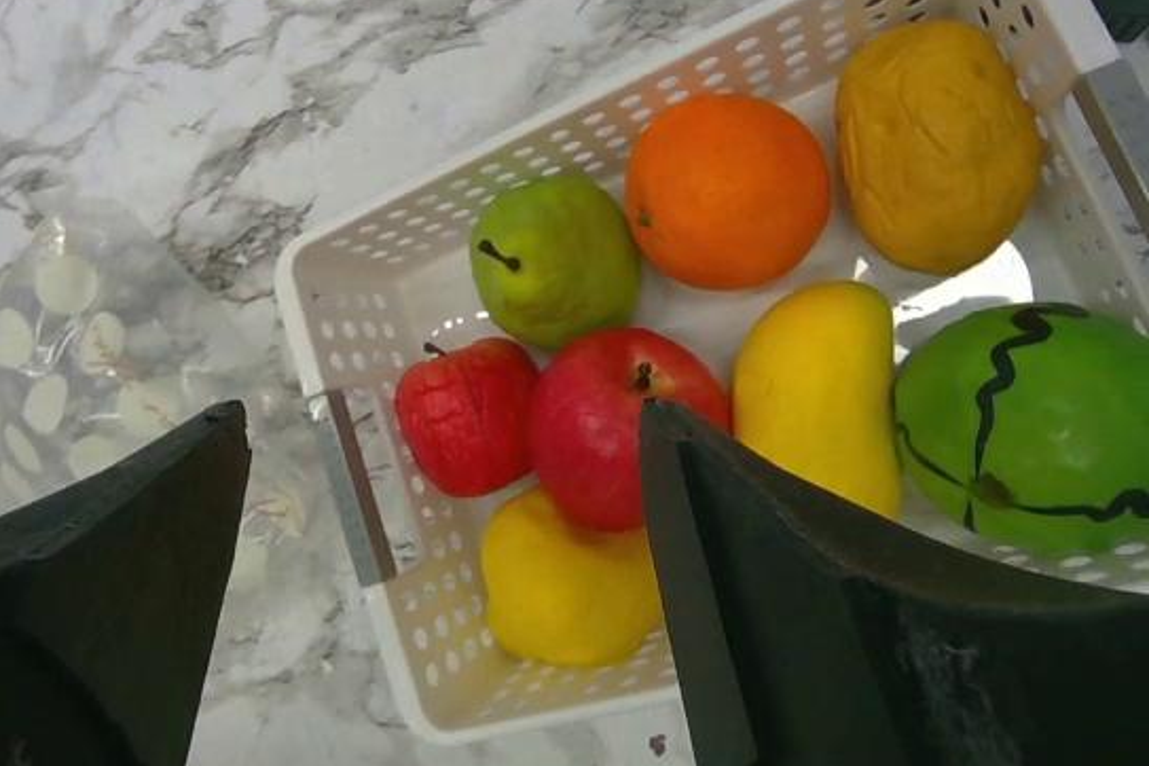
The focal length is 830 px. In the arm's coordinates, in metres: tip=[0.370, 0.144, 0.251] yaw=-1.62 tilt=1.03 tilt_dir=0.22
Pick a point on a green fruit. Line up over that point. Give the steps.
Green fruit: at (1025, 400)
Spot straight below the gripper: (691, 410)
Gap right in the image ≈ 0.113 m
Gap up in the image ≈ 0.002 m
Image right, in the arm's axes = (cos(yaw), sin(yaw)) = (cos(-1.62), sin(-1.62)) = (-0.049, -0.999)
Image up, in the arm's axes = (-sin(yaw), cos(yaw)) = (0.999, -0.049)
Move = gap right × image right + gap up × image up = 0.113 × (-0.049, -0.999) + 0.002 × (0.999, -0.049) = (-0.004, -0.113) m
Target = tip + move = (0.370, 0.144) + (-0.004, -0.113) = (0.366, 0.031) m
Length of the move = √((-0.004)² + (-0.113)²) = 0.113 m
Lined up to begin with (within 0.02 m)? 0.113 ≥ 0.02, so no
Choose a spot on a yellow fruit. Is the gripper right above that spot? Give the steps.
Yellow fruit: at (572, 595)
Spot straight below the gripper: (691, 410)
Gap right in the image ≈ -0.035 m
Gap up in the image ≈ -0.068 m
Image right, in the arm's axes = (cos(yaw), sin(yaw)) = (cos(-1.62), sin(-1.62)) = (-0.049, -0.999)
Image up, in the arm's axes = (-sin(yaw), cos(yaw)) = (0.999, -0.049)
Move = gap right × image right + gap up × image up = -0.035 × (-0.049, -0.999) + (-0.068) × (0.999, -0.049) = (-0.066, 0.038) m
Target = tip + move = (0.370, 0.144) + (-0.066, 0.038) = (0.304, 0.182) m
Length of the move = √((-0.066)² + 0.038²) = 0.076 m
Lined up (within 0.02 m)? 0.076 ≥ 0.02, so no
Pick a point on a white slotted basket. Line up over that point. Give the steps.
White slotted basket: at (375, 284)
Spot straight below the gripper: (691, 410)
Gap right in the image ≈ -0.143 m
Gap up in the image ≈ 0.063 m
Image right, in the arm's axes = (cos(yaw), sin(yaw)) = (cos(-1.62), sin(-1.62)) = (-0.049, -0.999)
Image up, in the arm's axes = (-sin(yaw), cos(yaw)) = (0.999, -0.049)
Move = gap right × image right + gap up × image up = -0.143 × (-0.049, -0.999) + 0.063 × (0.999, -0.049) = (0.070, 0.140) m
Target = tip + move = (0.370, 0.144) + (0.070, 0.140) = (0.440, 0.284) m
Length of the move = √(0.070² + 0.140²) = 0.157 m
Lined up to begin with (within 0.02 m)? 0.157 ≥ 0.02, so no
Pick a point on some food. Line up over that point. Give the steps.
Food: at (940, 140)
Spot straight below the gripper: (691, 410)
Gap right in the image ≈ 0.098 m
Gap up in the image ≈ 0.087 m
Image right, in the arm's axes = (cos(yaw), sin(yaw)) = (cos(-1.62), sin(-1.62)) = (-0.049, -0.999)
Image up, in the arm's axes = (-sin(yaw), cos(yaw)) = (0.999, -0.049)
Move = gap right × image right + gap up × image up = 0.098 × (-0.049, -0.999) + 0.087 × (0.999, -0.049) = (0.082, -0.102) m
Target = tip + move = (0.370, 0.144) + (0.082, -0.102) = (0.452, 0.042) m
Length of the move = √(0.082² + (-0.102)²) = 0.131 m
Lined up to begin with (within 0.02 m)? 0.131 ≥ 0.02, so no
